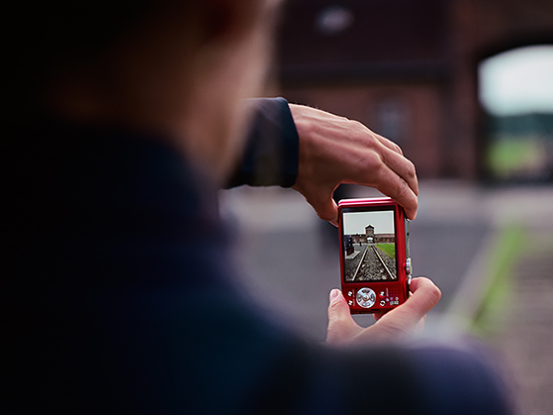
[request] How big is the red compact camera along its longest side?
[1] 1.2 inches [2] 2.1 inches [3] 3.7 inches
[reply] 3
